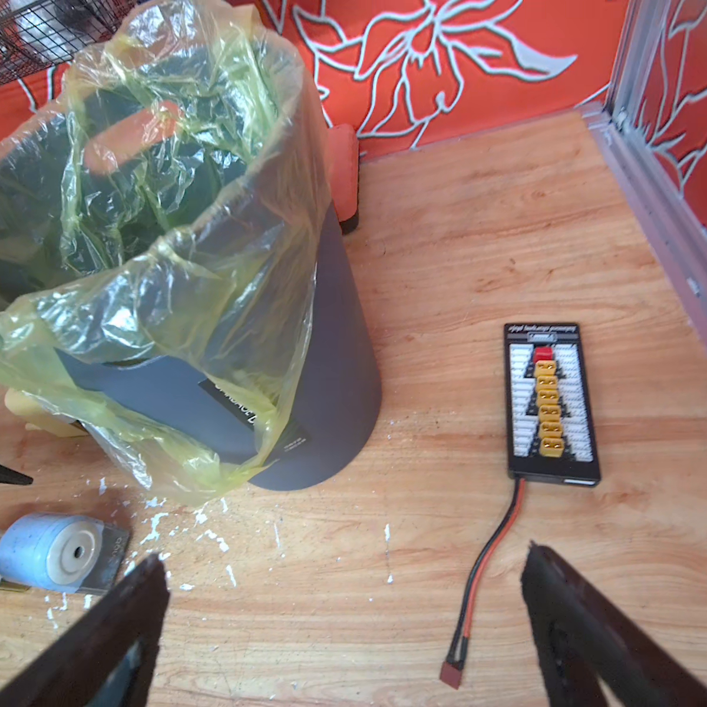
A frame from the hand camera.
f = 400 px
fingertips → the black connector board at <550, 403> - 306 mm
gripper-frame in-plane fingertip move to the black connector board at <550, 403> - right: 176 mm; down: 108 mm
